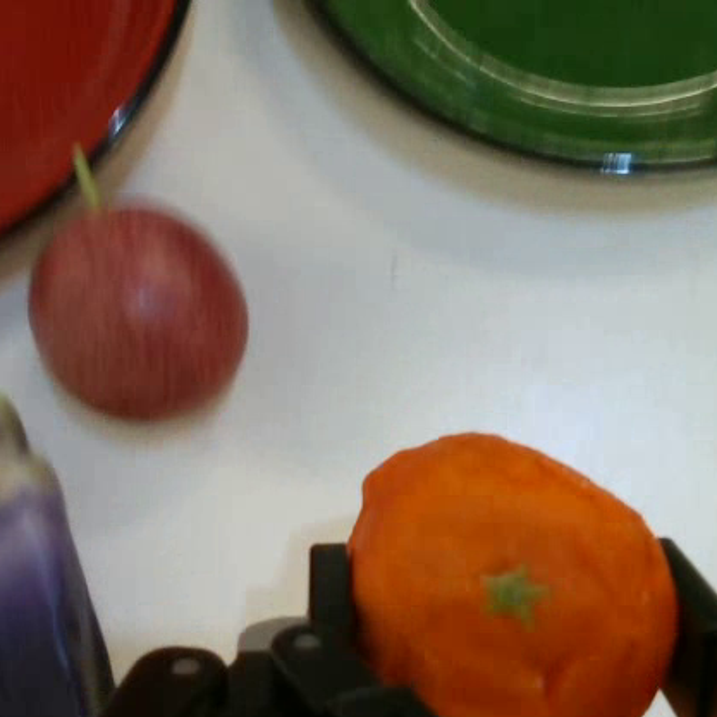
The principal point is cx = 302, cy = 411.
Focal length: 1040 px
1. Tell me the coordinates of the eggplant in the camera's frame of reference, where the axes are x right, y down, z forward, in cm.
(-7.5, 5.2, 28.5)
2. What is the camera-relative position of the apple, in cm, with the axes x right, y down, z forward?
(-4.4, -2.8, 28.4)
